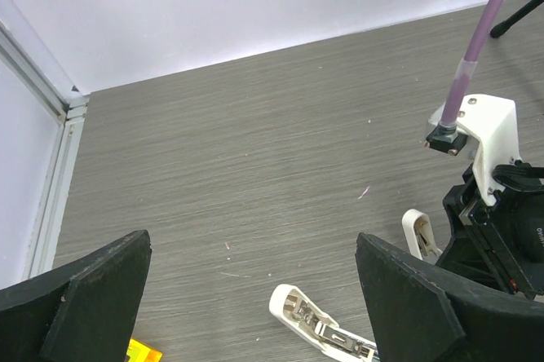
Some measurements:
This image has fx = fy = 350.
**How far off are the gripper fingertips from the yellow block near (x=142, y=359) in cm?**
28cm

